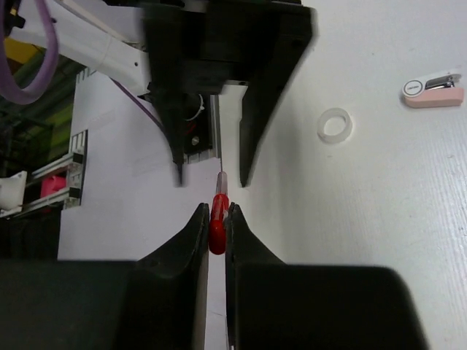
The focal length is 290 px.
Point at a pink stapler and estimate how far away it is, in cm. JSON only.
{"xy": [433, 90], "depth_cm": 36.2}
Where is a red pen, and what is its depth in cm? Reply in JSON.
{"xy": [217, 237], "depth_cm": 12.3}
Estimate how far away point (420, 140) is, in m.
0.379
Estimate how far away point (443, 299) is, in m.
0.332
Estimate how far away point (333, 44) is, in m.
0.478
